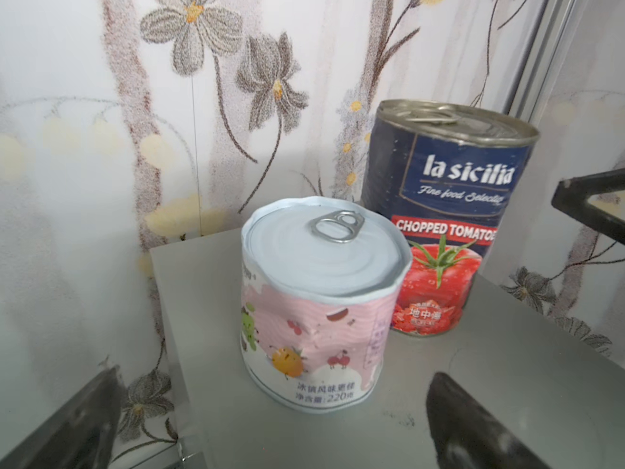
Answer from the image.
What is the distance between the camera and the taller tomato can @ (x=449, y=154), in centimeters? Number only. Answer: 14
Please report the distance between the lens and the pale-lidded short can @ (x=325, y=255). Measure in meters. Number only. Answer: 0.13
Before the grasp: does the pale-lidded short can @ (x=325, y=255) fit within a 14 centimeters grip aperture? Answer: yes
